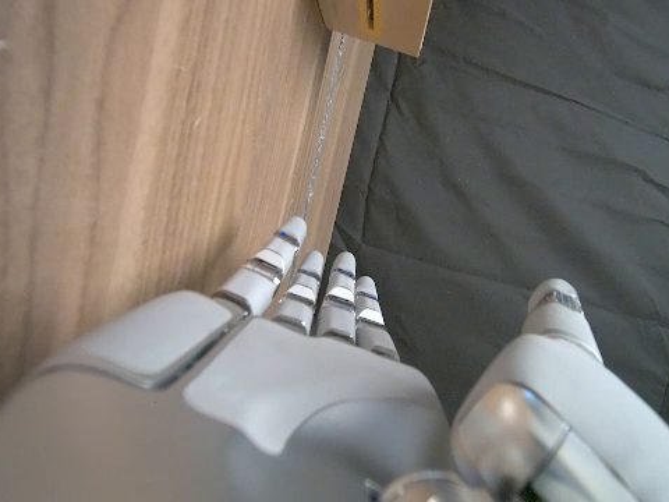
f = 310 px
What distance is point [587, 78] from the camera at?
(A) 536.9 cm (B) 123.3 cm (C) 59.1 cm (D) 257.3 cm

(C)

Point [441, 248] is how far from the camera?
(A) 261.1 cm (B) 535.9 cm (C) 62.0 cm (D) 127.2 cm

(C)

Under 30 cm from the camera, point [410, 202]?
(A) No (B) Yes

(A)

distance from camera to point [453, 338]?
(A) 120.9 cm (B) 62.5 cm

(B)

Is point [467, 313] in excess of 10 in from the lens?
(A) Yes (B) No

(A)

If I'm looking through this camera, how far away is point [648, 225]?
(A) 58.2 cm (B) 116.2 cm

(A)

